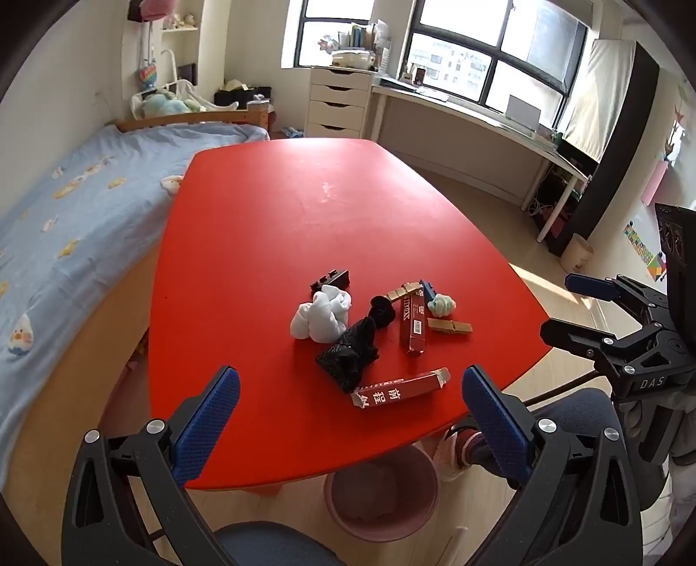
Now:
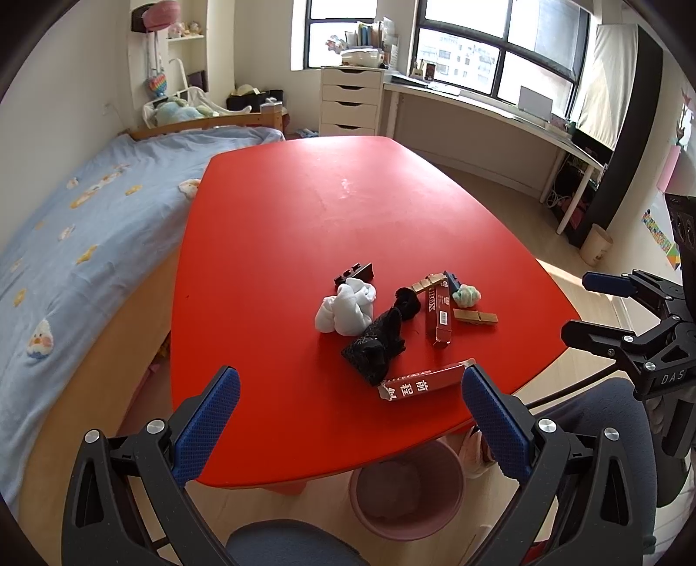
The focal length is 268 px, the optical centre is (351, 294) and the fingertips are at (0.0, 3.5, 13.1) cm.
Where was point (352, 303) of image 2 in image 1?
[326, 311]
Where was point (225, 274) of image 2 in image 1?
[203, 275]
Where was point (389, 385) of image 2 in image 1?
[362, 393]
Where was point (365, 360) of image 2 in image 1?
[339, 368]
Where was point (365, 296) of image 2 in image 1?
[340, 304]
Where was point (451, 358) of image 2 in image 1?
[424, 367]
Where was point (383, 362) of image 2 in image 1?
[356, 370]
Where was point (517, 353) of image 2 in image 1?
[490, 362]
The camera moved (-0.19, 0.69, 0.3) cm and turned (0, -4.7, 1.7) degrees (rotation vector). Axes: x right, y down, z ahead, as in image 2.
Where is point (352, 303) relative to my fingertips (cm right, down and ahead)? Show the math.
Match in image 1: (326, 311)
Lens distortion: small
Corrected for the turn = (326, 311) rotated by (0, 4.7, -1.7) degrees = (349, 311)
Parallax in y = 311 − 303 = 8 px, too small to triangulate
Depth by eye ≈ 22.5 cm
Right of the camera = (x − centre x) × depth / focal length = (352 − 351) × 22.5 / 268 = 0.1 cm
Down from the camera = (y − centre y) × depth / focal length = (303 − 294) × 22.5 / 268 = 0.8 cm
Offset = (right, down, depth) − fingertips = (0.1, 0.8, 22.5) − (0.0, 3.5, 13.1) = (0.1, -2.7, 9.4) cm
Is that point where the fingertips would close? no
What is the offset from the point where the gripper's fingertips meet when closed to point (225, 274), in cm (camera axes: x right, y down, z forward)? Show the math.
Match in image 1: (203, 275)
Lens distortion: too large to triangulate
Depth by eye ≈ 29.7 cm
Right of the camera ≈ -15.2 cm
Down from the camera ≈ -2.5 cm
Offset = (right, down, depth) − fingertips = (-15.2, -2.5, 29.7) − (0.0, 3.5, 13.1) = (-15.2, -6.0, 16.6) cm
Is that point where the fingertips would close? no
